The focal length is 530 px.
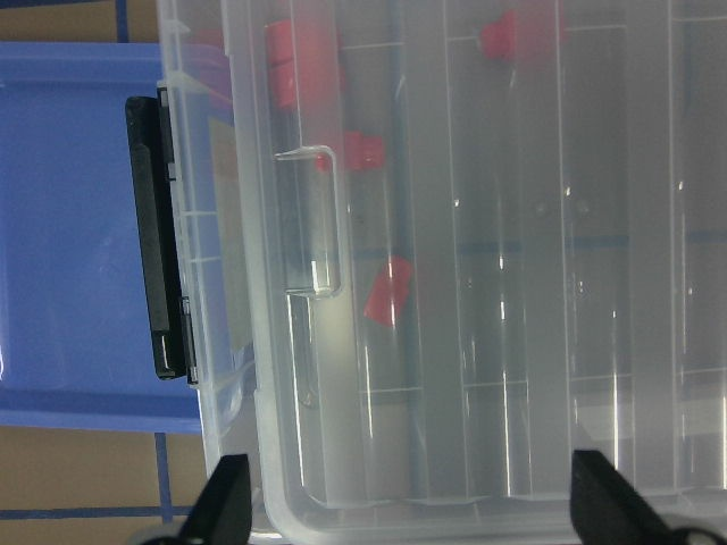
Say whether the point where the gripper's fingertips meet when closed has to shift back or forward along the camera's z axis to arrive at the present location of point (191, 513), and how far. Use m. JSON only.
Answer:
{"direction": "back", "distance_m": 0.043}

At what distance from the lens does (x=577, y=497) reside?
0.142 m

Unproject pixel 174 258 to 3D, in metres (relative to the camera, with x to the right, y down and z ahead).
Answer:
(-0.121, -0.010, 0.332)

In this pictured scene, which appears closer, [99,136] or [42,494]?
[99,136]

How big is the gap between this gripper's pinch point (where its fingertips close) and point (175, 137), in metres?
0.232

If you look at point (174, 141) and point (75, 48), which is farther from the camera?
point (75, 48)

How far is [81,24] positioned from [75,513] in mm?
454

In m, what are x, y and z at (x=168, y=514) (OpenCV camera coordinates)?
(-0.189, 0.229, 0.502)

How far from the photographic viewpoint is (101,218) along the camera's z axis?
0.476m

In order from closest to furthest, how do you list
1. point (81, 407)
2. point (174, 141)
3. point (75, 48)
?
point (174, 141) → point (75, 48) → point (81, 407)

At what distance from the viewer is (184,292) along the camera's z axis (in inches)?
12.41

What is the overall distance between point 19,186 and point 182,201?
0.270m

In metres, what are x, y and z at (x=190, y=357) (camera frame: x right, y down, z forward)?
(-0.107, 0.050, 0.319)

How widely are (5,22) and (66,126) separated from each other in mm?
106

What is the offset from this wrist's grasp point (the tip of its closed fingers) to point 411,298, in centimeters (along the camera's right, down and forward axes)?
(2.8, -3.6, 31.5)

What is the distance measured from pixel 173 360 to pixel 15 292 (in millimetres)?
255

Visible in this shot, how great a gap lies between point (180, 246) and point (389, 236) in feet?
0.676

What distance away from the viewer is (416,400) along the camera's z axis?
1.589 ft

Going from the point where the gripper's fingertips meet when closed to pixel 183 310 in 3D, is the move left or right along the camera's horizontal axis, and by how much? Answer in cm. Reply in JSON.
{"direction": "left", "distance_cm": 12.3}

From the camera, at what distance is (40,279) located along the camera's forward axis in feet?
1.585

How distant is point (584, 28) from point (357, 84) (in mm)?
199

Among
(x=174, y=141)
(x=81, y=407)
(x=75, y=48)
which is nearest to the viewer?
(x=174, y=141)

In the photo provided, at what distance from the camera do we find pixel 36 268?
482 mm

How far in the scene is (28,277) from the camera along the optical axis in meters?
0.483

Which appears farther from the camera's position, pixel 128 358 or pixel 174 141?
pixel 128 358

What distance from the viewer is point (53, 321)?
48.7 cm

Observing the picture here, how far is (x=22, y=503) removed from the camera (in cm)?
50.6
